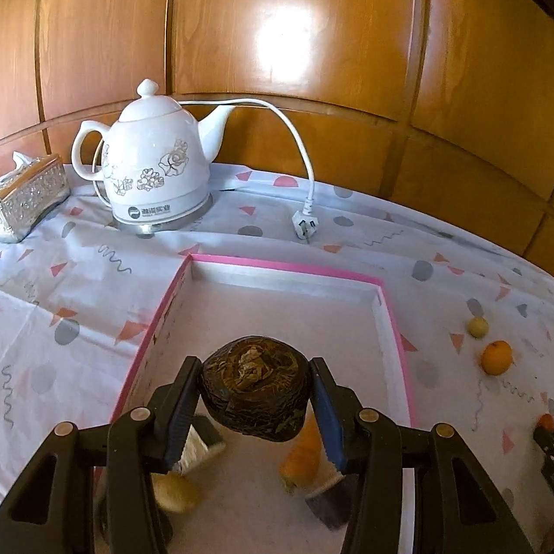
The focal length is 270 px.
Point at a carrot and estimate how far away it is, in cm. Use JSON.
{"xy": [301, 463], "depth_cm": 12.9}
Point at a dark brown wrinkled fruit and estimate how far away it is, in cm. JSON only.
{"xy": [256, 387], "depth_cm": 9.4}
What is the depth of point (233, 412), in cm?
9.3
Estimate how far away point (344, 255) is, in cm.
28.7
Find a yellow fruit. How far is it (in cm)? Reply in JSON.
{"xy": [175, 494], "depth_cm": 10.8}
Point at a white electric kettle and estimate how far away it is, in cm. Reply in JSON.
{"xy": [156, 167], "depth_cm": 26.6}
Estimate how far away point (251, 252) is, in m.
0.28
